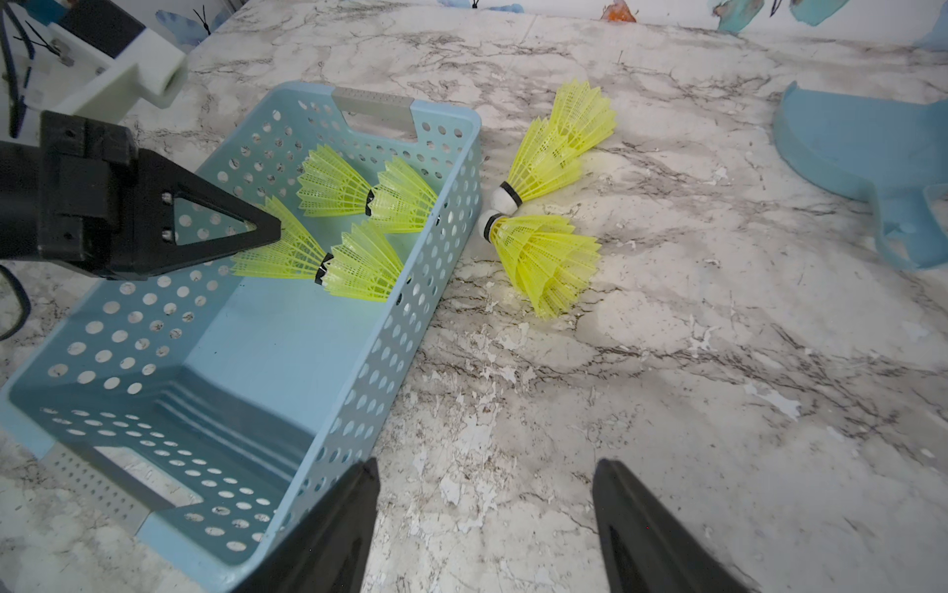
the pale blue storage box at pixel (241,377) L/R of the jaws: left
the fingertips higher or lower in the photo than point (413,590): higher
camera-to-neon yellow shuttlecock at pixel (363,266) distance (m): 0.25
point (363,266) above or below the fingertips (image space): above
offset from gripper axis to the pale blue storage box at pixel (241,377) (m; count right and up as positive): [-0.19, -0.09]
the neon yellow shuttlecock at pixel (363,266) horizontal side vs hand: left
